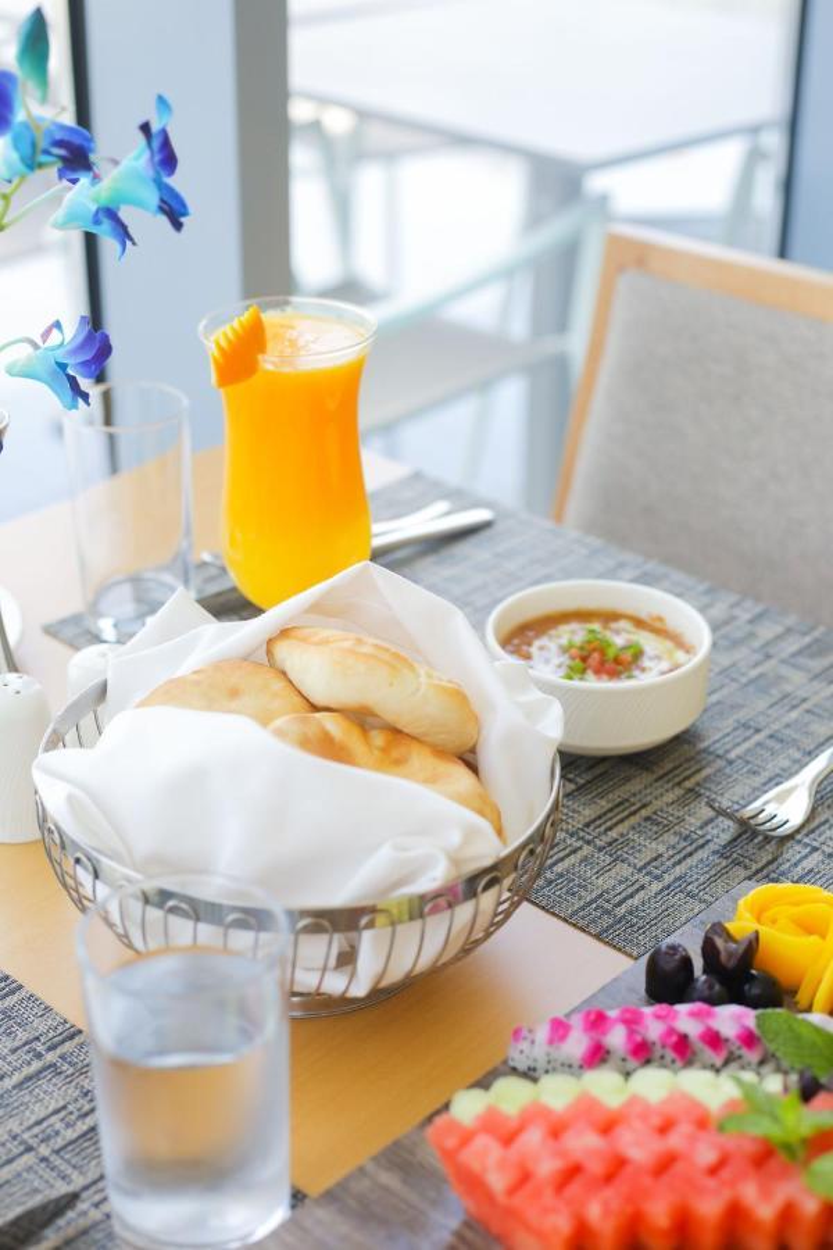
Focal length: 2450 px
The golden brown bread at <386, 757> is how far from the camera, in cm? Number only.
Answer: 105.2
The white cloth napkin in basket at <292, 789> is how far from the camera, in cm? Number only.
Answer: 100.4
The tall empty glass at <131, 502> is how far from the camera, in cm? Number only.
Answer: 140.4
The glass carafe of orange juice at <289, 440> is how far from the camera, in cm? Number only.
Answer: 135.2
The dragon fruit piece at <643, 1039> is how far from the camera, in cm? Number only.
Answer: 98.9
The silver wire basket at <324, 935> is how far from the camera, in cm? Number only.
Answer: 100.8
